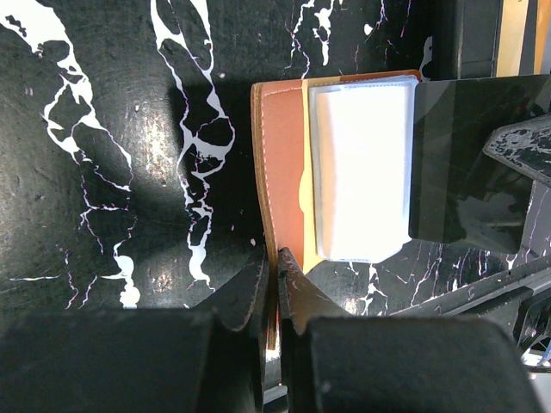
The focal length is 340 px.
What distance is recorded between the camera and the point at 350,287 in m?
0.231

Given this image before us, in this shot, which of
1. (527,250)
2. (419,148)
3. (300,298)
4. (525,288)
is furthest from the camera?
(525,288)

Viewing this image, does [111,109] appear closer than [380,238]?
Yes

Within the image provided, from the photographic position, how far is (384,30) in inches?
7.51

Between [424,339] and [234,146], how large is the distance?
139mm

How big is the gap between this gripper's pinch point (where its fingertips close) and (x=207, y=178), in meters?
0.046

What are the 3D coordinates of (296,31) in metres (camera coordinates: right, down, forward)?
(0.010, -0.087, 0.163)

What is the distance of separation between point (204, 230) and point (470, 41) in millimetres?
172

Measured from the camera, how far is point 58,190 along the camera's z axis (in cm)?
12.7

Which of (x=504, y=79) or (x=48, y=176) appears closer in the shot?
(x=48, y=176)

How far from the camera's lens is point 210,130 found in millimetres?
152

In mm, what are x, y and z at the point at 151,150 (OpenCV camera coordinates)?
(-53, -25, 141)

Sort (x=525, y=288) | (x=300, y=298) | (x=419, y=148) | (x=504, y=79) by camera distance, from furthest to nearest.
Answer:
1. (x=525, y=288)
2. (x=419, y=148)
3. (x=504, y=79)
4. (x=300, y=298)

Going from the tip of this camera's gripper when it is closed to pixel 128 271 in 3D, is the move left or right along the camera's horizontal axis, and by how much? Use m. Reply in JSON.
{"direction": "left", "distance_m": 0.064}

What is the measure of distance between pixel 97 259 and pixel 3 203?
0.128ft

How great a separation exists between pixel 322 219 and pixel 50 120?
0.429 feet

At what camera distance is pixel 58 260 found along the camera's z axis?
133mm

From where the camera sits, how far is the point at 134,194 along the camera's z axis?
0.142 m

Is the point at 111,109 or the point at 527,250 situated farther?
the point at 527,250

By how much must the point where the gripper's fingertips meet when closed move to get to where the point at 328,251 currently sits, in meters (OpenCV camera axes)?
(0.031, 0.004, 0.040)

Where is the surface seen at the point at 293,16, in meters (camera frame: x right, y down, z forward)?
(0.008, -0.093, 0.160)

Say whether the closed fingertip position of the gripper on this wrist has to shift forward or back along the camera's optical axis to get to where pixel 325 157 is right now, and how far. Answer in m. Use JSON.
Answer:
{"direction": "forward", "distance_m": 0.023}

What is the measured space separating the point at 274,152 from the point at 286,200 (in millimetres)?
25

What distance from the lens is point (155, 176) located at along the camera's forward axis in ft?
0.475

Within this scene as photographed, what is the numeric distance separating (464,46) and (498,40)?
1.7cm

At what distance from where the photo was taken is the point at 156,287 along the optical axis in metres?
0.157

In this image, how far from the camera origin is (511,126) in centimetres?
14.5
